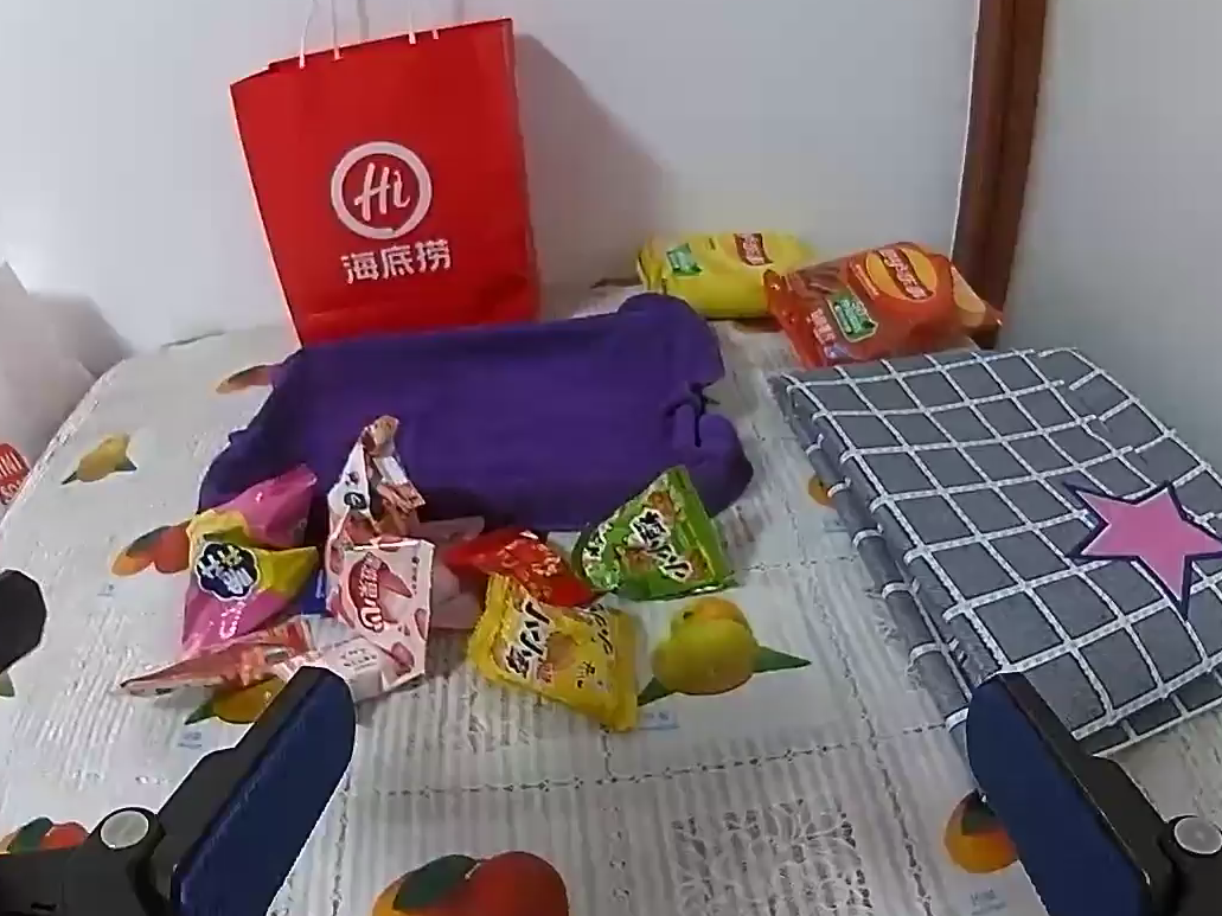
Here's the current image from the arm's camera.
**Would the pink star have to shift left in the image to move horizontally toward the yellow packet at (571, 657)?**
yes

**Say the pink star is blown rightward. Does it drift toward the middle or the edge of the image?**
the edge

